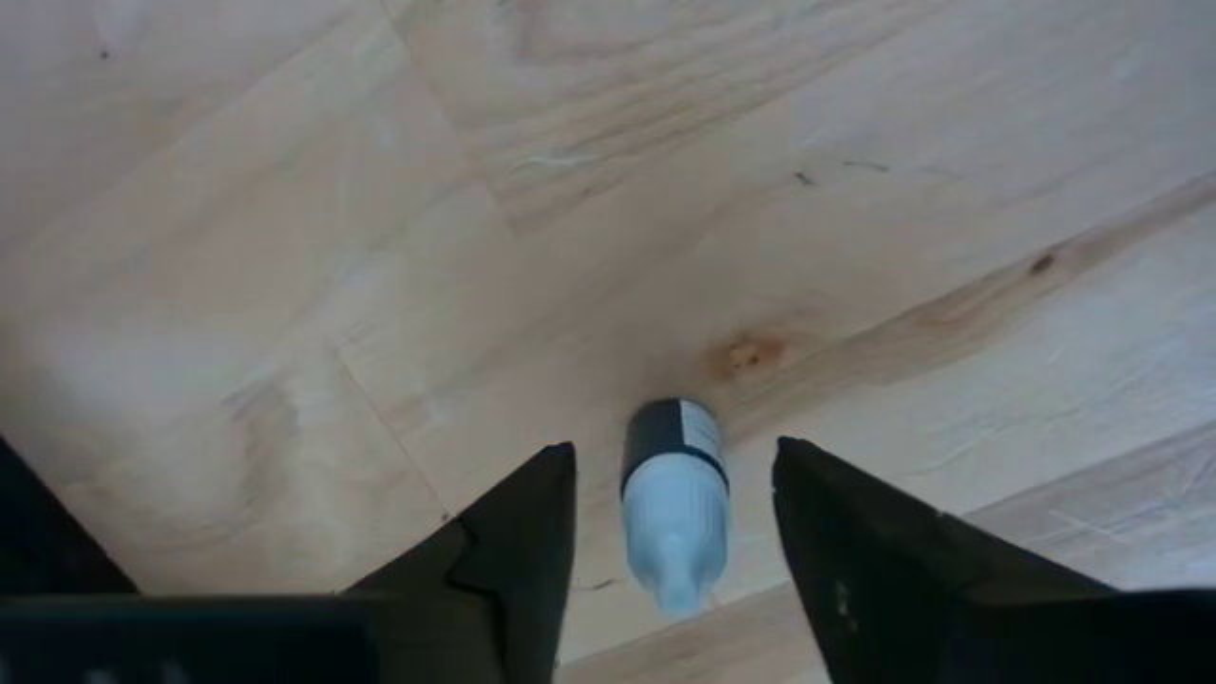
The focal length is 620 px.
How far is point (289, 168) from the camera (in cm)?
11.1
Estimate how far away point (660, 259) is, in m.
0.113
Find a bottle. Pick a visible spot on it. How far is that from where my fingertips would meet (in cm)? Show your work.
Where the fingertips would meet: at (670, 455), depth ≈ 11.0 cm
Bottle: at (673, 474), depth ≈ 9.7 cm
Ahead = object depth - fingertip depth = 9.7 - 11.0 = -1.3 cm
Right of the fingertips ≈ -0.1 cm
Down from the fingertips ≈ 0.1 cm
Straight-line distance = sqrt(ahead^2 + right^2 + down^2) = sqrt((-1.3)^2 + (-0.1)^2 + 0.1^2) = 1.3 cm
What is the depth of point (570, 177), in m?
0.109
